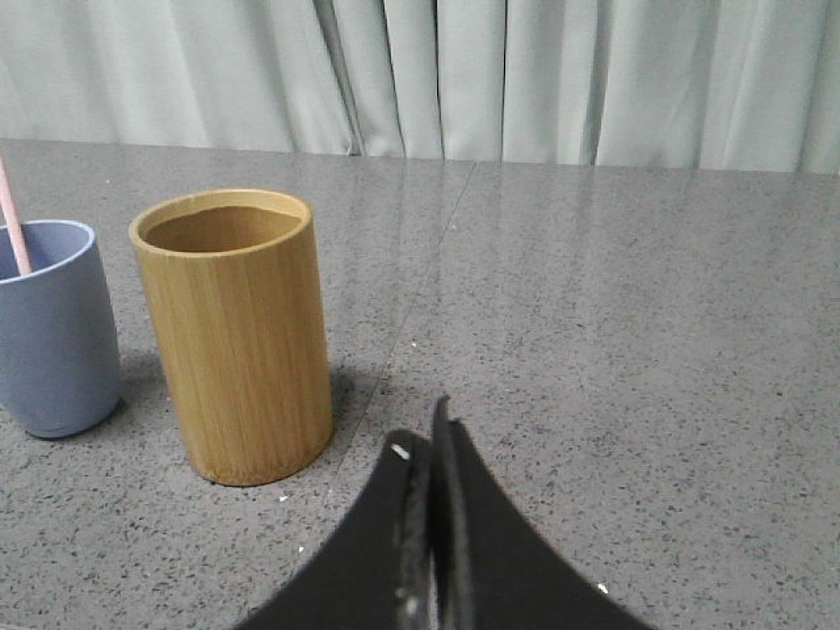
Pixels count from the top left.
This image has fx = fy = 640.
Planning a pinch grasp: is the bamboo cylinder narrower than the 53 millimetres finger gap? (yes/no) no
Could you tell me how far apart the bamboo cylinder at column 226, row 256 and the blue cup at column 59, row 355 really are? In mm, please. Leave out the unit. 132
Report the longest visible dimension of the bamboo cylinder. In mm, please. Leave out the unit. 151
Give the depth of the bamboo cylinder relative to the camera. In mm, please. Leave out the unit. 269
